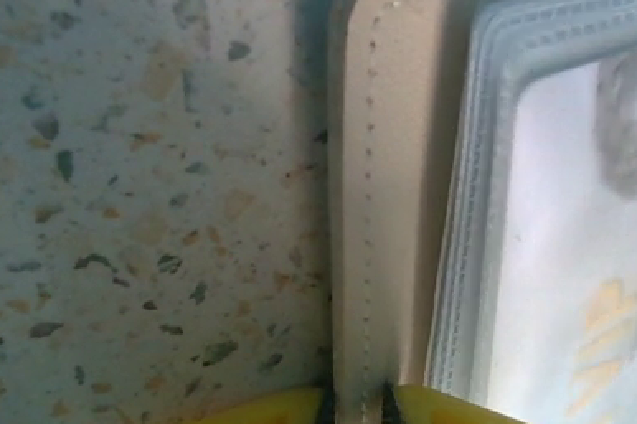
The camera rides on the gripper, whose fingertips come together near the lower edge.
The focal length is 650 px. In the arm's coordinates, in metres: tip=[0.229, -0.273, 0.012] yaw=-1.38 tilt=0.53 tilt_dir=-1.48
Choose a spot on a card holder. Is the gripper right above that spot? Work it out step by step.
Card holder: at (390, 116)
Spot straight below the gripper: (356, 416)
Gap right in the image ~ 0.002 m
Gap up in the image ~ 0.048 m
Image right, in the arm's axes = (cos(yaw), sin(yaw)) = (cos(-1.38), sin(-1.38)) = (0.190, -0.982)
Image up, in the arm's axes = (-sin(yaw), cos(yaw)) = (0.982, 0.190)
Move = gap right * image right + gap up * image up = 0.002 * (0.190, -0.982) + 0.048 * (0.982, 0.190) = (0.048, 0.007) m
Target = tip + move = (0.229, -0.273) + (0.048, 0.007) = (0.277, -0.266) m
Length of the move = sqrt(0.048**2 + 0.007**2) = 0.049 m
Lined up (within 0.02 m)? 0.049 >= 0.02, so no
